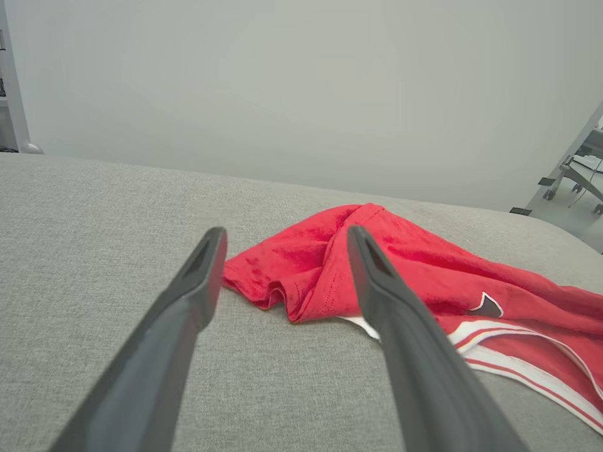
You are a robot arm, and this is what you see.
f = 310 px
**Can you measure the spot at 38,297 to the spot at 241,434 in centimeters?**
around 16.6 centimetres

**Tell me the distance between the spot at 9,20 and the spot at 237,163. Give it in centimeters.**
around 46.5 centimetres

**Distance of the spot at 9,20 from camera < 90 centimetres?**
yes

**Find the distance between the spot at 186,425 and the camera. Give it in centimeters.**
around 16.7 centimetres

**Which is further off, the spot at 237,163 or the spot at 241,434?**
the spot at 237,163

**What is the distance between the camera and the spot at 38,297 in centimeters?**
around 19.5 centimetres

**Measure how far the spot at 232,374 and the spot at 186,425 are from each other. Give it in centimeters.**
around 3.8 centimetres

